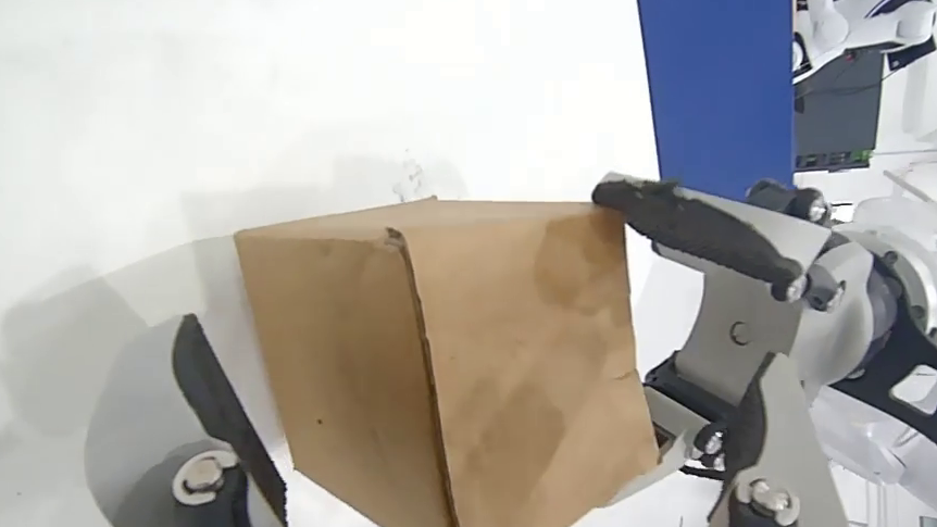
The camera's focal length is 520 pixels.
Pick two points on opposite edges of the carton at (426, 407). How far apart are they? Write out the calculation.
Physical span ≈ 11.4 cm
Edge pixels: (285, 431), (638, 373)
Apparent span = √((638 − 285)² + (431 − 373)²) = 358 px
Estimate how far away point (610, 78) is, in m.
0.439
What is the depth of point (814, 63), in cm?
197.5
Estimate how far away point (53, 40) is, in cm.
11.8
